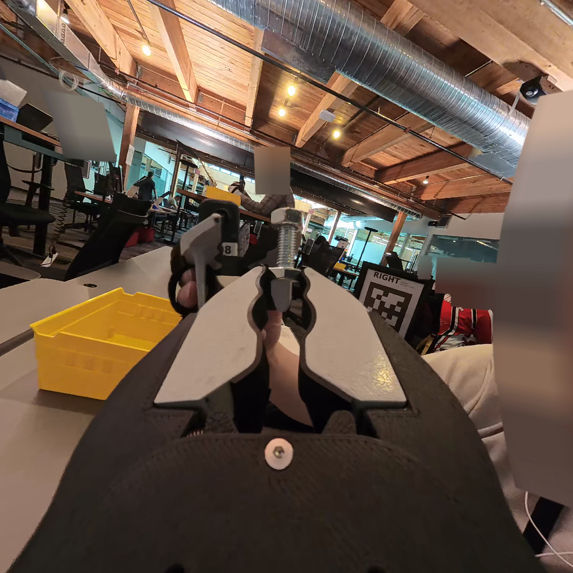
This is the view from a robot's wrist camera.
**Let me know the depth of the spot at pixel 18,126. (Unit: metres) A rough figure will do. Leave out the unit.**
1.59

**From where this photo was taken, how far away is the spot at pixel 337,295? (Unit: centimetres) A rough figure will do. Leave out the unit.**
10

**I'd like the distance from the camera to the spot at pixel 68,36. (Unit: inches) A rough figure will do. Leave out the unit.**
136

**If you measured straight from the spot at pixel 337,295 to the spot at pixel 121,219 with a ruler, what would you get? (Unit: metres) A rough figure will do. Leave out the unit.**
1.19

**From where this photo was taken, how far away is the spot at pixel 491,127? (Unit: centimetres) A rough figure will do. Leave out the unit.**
240

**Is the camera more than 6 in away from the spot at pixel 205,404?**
no

